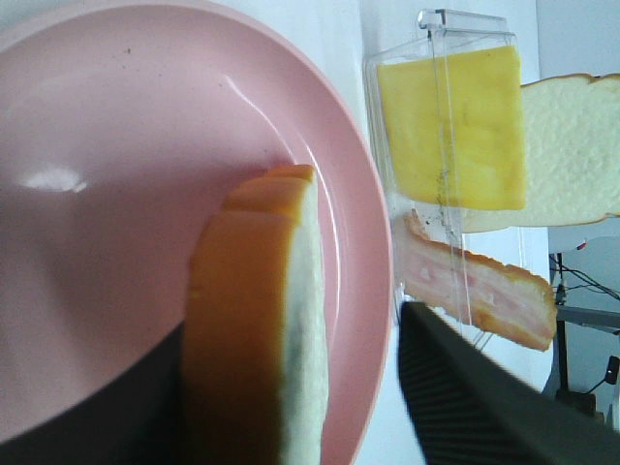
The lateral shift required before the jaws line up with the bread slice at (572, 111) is 0.176 metres right.
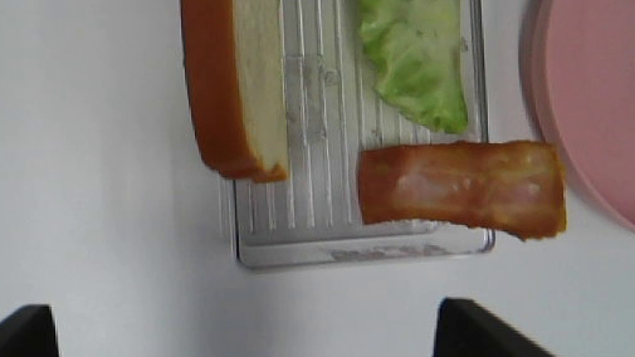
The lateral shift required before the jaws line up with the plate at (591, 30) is 0.211 metres right.
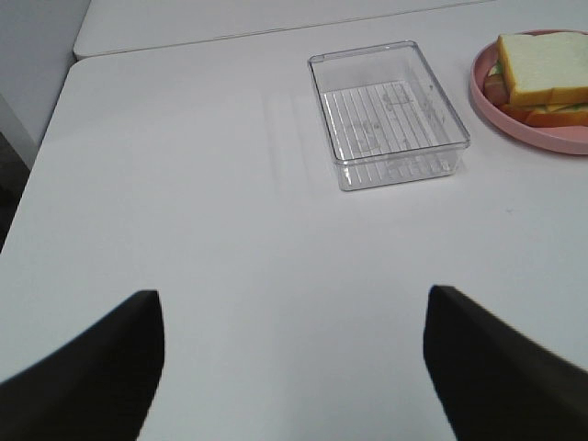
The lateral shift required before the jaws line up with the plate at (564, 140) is 0.278 metres right.
